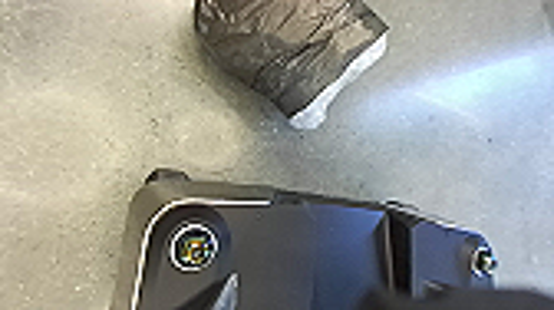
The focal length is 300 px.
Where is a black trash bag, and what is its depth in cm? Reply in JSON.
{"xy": [298, 47], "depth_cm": 49.1}
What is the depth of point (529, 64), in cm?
122.7
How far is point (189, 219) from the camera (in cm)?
35.5
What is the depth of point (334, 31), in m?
0.48
